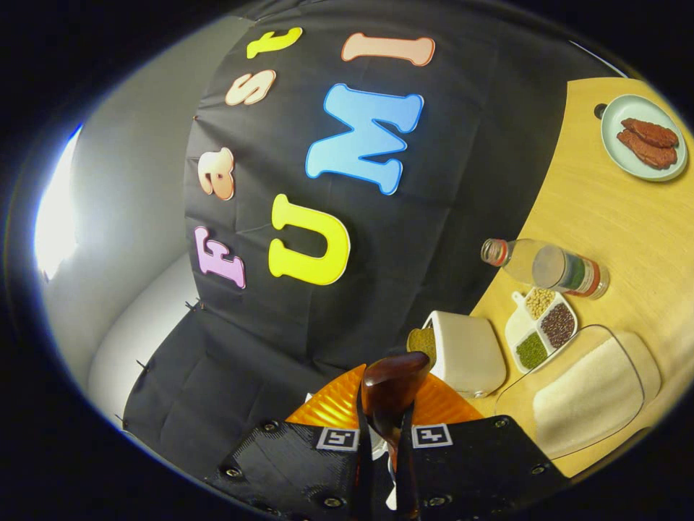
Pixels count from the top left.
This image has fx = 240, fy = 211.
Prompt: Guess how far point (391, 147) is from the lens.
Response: 22.7 in.

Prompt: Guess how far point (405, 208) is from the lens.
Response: 25.7 in.

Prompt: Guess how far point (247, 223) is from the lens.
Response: 35.2 in.

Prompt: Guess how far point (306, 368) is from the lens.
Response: 37.2 in.

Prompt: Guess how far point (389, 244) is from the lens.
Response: 28.4 in.

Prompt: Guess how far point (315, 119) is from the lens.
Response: 24.0 in.

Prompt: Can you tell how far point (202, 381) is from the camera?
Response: 42.7 in.

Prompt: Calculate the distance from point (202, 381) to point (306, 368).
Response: 33.1 in.

